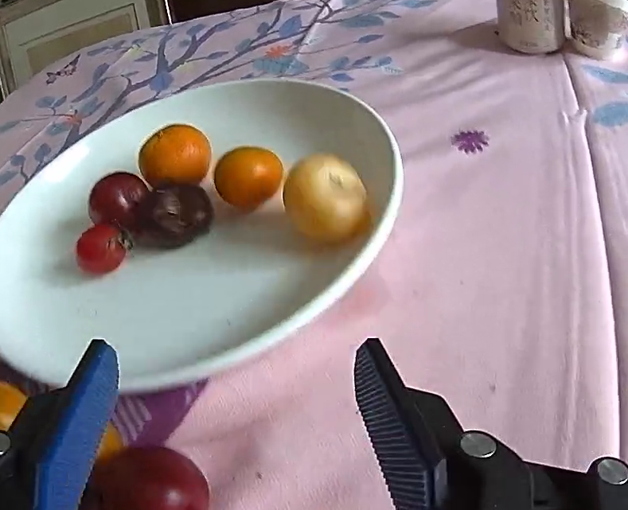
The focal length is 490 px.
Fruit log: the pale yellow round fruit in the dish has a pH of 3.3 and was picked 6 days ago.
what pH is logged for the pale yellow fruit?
pH 3.3
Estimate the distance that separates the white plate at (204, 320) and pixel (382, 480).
Approximately 11.3 cm
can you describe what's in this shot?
An open gripper is over a pink patterned tablecloth with a large white dish of small round fruits, more fruit near the left jaw, and two cans or cups at the back.
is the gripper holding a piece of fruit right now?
No, the jaws are empty.
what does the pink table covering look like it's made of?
It looks like a soft printed fabric.
